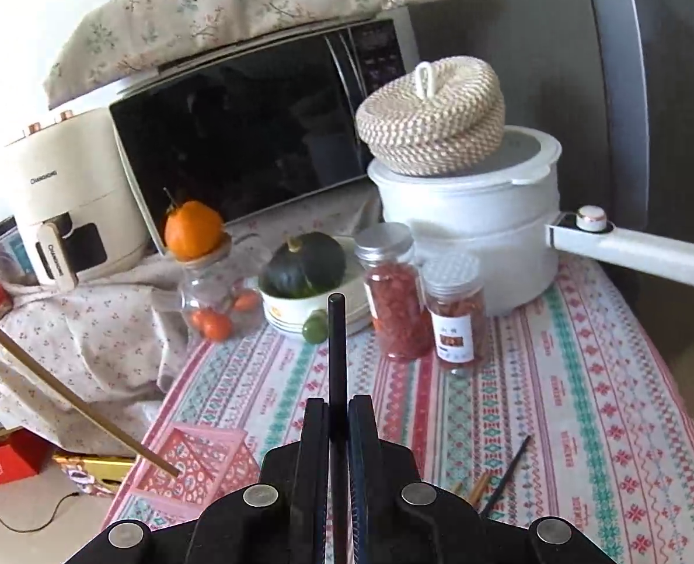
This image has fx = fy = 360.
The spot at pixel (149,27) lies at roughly 472 millimetres from the camera.
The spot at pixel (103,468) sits 686 millimetres from the camera.
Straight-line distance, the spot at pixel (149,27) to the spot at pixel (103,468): 770 millimetres.
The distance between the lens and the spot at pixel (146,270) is 682 millimetres.
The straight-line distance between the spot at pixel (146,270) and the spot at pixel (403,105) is 500 millimetres.
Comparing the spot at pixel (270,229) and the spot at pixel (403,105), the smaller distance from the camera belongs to the spot at pixel (403,105).
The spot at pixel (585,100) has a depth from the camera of 513 millimetres.
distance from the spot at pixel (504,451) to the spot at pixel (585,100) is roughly 488 millimetres
